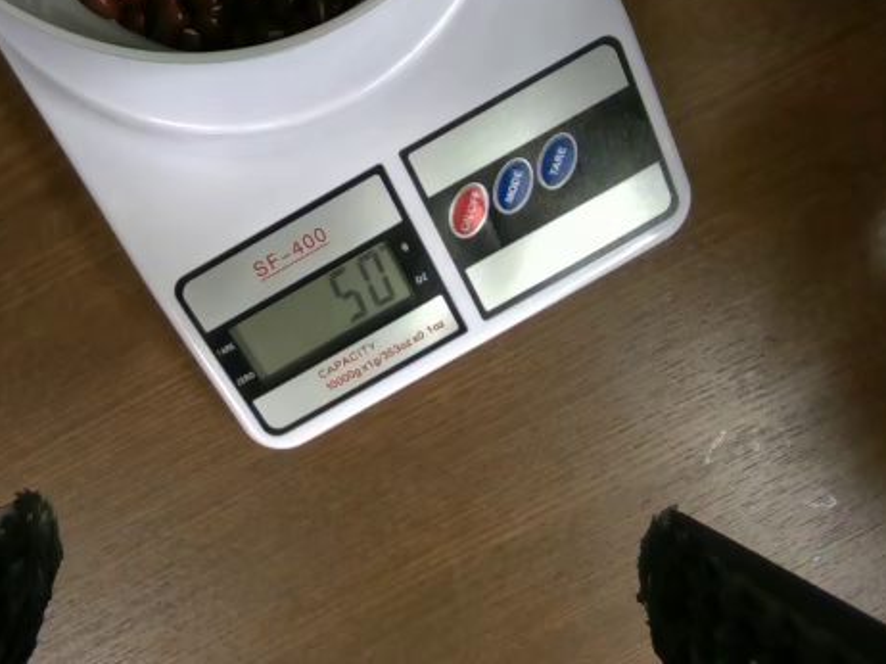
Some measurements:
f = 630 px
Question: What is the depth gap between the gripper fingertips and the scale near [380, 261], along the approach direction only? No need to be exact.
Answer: 0.10 meters

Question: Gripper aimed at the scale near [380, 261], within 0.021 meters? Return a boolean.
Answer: true

